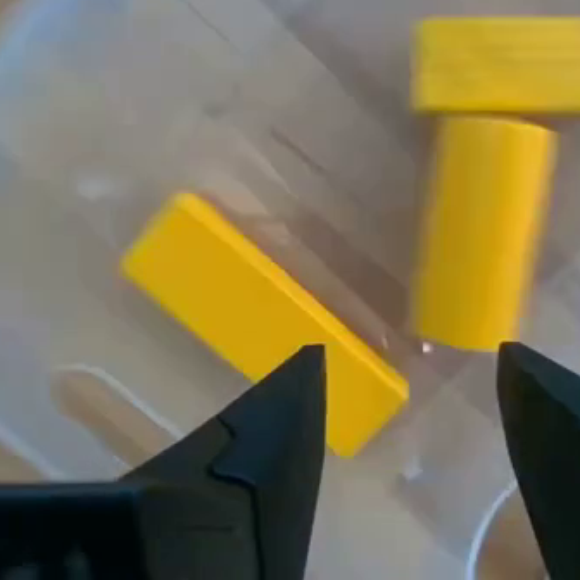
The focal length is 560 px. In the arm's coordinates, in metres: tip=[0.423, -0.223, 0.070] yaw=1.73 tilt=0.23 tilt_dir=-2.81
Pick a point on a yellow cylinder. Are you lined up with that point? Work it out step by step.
Yellow cylinder: at (485, 209)
Where the gripper would land: (403, 299)
Offset right in the picture ≈ 0.021 m
Offset up in the picture ≈ 0.030 m
Picture right, in the arm's axes = (cos(yaw), sin(yaw)) = (cos(1.73), sin(1.73)) = (-0.159, 0.987)
Picture up, in the arm's axes = (-sin(yaw), cos(yaw)) = (-0.987, -0.159)
Move = offset right × picture right + offset up × picture up = 0.021 × (-0.159, 0.987) + 0.030 × (-0.987, -0.159) = (-0.033, 0.016) m
Goal = tip + move = (0.423, -0.223) + (-0.033, 0.016) = (0.390, -0.207) m
Length of the move = √((-0.033)² + 0.016²) = 0.037 m
Lined up (within 0.02 m)? 0.037 ≥ 0.02, so no
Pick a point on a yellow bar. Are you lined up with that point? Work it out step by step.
Yellow bar: at (194, 263)
Where the gripper would land: (403, 299)
Offset right in the picture ≈ -0.061 m
Offset up in the picture ≈ 0.014 m
Picture right, in the arm's axes = (cos(yaw), sin(yaw)) = (cos(1.73), sin(1.73)) = (-0.159, 0.987)
Picture up, in the arm's axes = (-sin(yaw), cos(yaw)) = (-0.987, -0.159)
Move = offset right × picture right + offset up × picture up = -0.061 × (-0.159, 0.987) + 0.014 × (-0.987, -0.159) = (-0.004, -0.062) m
Goal = tip + move = (0.423, -0.223) + (-0.004, -0.062) = (0.419, -0.285) m
Length of the move = √((-0.004)² + (-0.062)²) = 0.062 m
Lined up (within 0.02 m)? 0.062 ≥ 0.02, so no
